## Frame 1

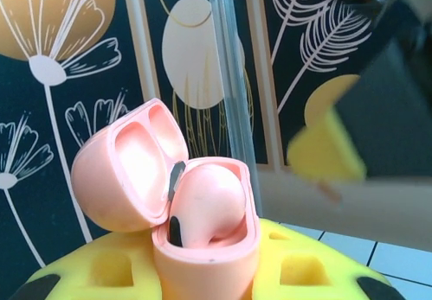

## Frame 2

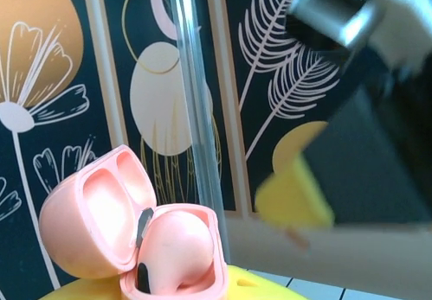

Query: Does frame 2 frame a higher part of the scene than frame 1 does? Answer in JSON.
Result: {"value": "yes"}
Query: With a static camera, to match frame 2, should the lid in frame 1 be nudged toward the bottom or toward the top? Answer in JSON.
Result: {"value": "toward the bottom"}
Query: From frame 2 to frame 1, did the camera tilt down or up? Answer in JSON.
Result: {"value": "down"}
